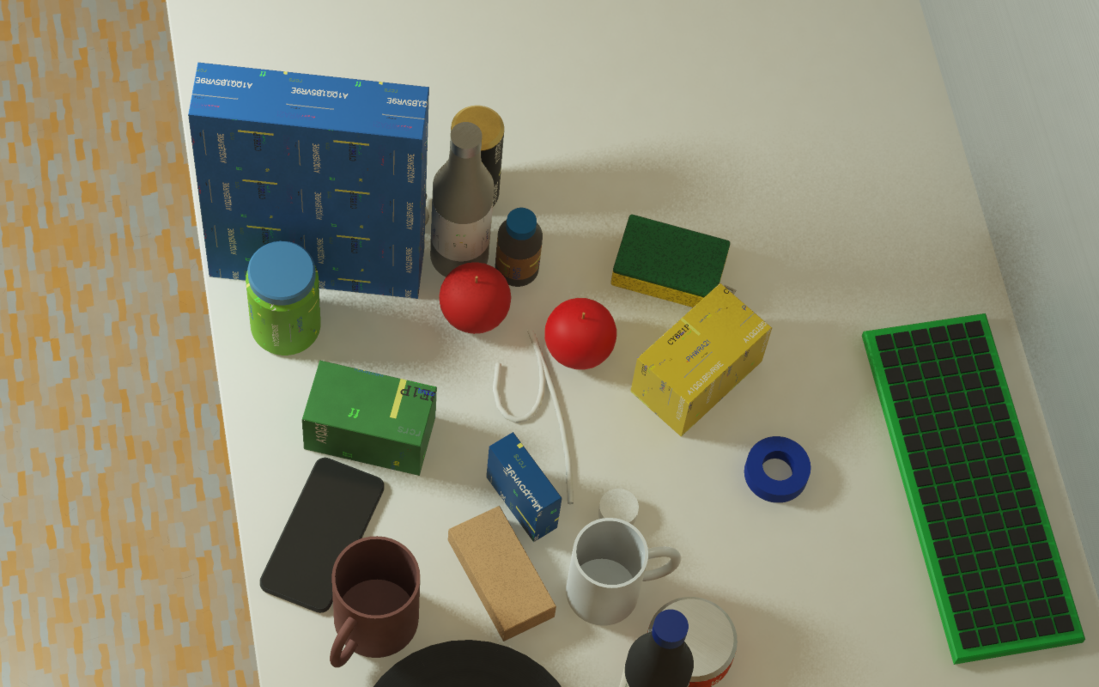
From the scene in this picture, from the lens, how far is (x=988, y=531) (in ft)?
7.943

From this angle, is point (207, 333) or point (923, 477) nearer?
point (923, 477)

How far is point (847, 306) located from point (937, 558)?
0.956 ft

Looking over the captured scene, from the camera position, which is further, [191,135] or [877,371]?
[877,371]

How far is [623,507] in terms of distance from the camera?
7.896 feet

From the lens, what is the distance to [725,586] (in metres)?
2.393

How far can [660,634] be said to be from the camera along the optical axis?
2.121m

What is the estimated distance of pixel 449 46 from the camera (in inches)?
104.61

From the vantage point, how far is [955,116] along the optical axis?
2.652 m

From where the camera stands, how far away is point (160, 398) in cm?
318.1

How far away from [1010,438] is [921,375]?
108 millimetres

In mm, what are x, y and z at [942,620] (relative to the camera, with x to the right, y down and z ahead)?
(378, 266, 2385)

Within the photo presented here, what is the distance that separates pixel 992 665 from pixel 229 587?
1075 mm

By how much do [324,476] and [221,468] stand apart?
0.756 meters

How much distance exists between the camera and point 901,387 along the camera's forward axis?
8.149 feet

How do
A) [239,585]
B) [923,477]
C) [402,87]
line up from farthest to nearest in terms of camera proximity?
[239,585], [923,477], [402,87]

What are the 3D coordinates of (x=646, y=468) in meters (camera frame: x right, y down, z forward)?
(0.096, 0.123, 2.445)
